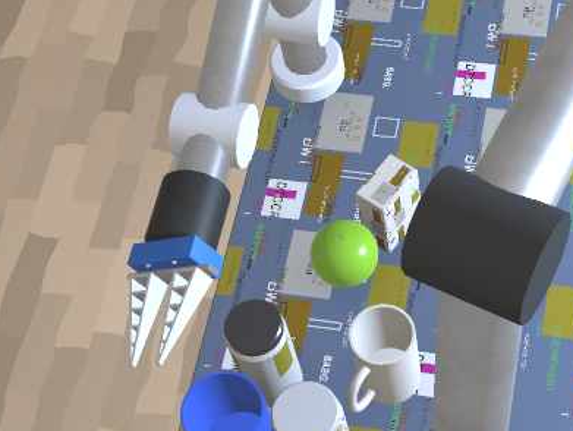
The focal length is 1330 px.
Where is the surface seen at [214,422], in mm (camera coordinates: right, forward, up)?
(-77, 1431, -222)

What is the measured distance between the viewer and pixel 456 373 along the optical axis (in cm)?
101.7

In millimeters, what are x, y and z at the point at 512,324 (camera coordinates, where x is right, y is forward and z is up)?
(165, 966, -80)

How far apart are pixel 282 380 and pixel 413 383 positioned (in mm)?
141

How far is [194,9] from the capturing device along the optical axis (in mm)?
2686

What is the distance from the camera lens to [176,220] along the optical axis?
4.314 feet

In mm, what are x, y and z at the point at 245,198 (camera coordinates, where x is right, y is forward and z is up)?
(-48, 1576, 20)

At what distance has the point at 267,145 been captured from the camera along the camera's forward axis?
1.610 metres

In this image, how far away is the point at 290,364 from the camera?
1.377 metres

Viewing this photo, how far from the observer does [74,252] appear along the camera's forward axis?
2.436 metres

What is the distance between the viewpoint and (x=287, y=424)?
1.314 metres

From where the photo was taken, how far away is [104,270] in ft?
7.901

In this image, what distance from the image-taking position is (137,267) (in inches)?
52.63
